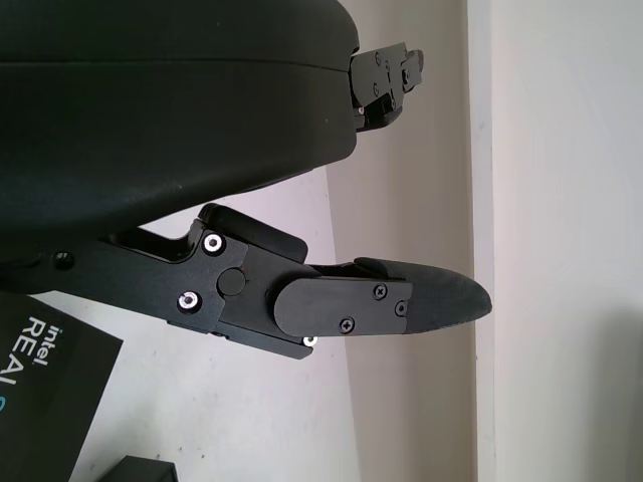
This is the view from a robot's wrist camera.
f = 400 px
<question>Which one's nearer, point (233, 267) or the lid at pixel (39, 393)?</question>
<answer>point (233, 267)</answer>
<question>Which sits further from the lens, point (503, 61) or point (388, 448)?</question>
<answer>point (388, 448)</answer>
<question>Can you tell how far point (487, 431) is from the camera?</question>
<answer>approximately 0.487 m</answer>
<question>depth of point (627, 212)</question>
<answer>approximately 0.436 m</answer>
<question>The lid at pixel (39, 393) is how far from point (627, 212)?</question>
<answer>approximately 0.539 m</answer>
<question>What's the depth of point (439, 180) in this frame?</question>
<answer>approximately 0.452 m</answer>
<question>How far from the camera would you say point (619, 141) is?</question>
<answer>approximately 0.422 m</answer>
